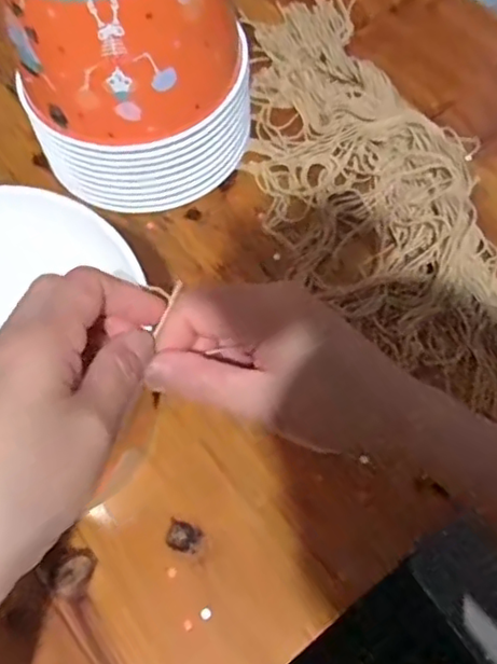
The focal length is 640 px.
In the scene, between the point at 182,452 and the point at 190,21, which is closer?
the point at 190,21

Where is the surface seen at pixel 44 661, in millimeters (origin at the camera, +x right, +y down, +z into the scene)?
(-113, 181, 369)

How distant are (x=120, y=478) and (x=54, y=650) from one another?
97mm

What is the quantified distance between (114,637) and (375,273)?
27.5cm

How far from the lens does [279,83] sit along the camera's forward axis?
52.3 centimetres

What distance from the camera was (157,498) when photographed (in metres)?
0.400

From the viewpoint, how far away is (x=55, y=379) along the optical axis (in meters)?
0.229

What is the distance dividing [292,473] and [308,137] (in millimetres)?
262

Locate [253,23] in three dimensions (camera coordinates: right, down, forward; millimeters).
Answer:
(5, -274, 551)

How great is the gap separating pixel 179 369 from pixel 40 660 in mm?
204

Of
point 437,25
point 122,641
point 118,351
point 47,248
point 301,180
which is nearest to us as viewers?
point 118,351

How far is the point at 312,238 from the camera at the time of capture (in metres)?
0.464

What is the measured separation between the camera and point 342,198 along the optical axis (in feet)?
1.548

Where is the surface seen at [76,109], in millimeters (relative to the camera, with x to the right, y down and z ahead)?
(-110, -141, 395)

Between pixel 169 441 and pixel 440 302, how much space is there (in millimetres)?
200

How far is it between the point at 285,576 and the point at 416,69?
0.421 m

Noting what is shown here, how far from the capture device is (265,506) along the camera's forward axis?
397mm

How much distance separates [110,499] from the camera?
0.397m

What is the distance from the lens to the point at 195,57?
0.381 m

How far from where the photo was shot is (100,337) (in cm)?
28.2

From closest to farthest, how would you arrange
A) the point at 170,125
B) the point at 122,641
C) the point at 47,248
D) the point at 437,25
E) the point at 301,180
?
1. the point at 47,248
2. the point at 122,641
3. the point at 170,125
4. the point at 301,180
5. the point at 437,25

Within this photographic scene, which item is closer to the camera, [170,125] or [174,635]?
[174,635]

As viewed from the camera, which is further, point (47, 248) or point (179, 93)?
point (179, 93)
